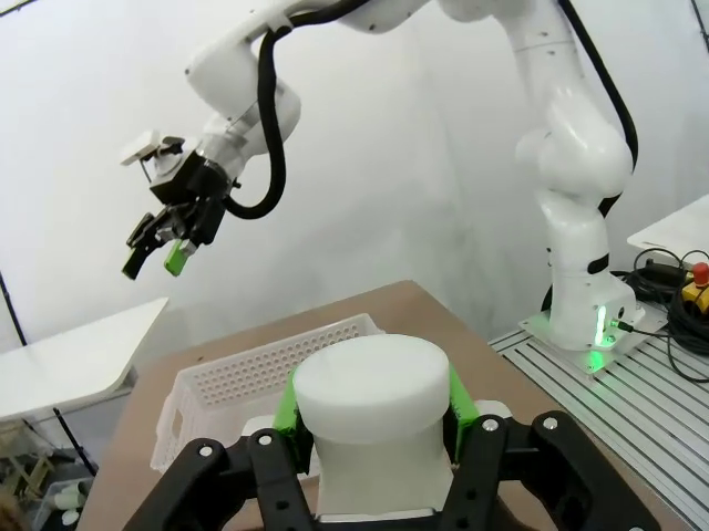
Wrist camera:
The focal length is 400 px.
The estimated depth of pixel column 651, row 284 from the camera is 29.1 in.
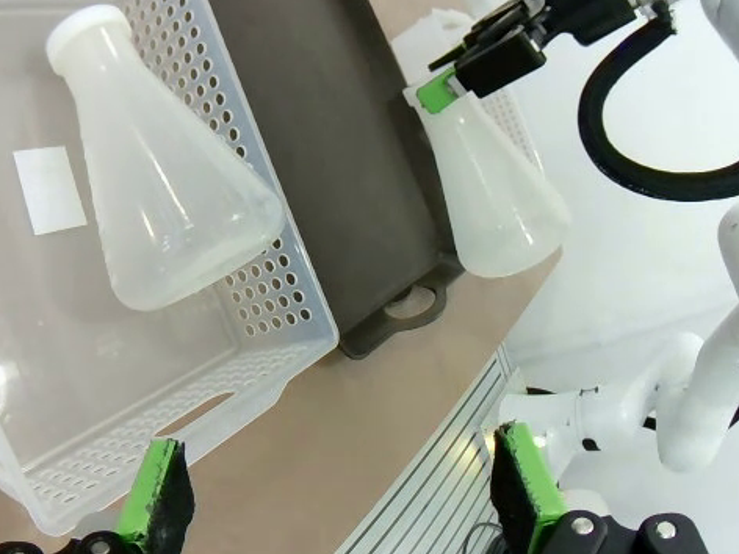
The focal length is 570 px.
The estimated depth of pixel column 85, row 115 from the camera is 10.7 in.
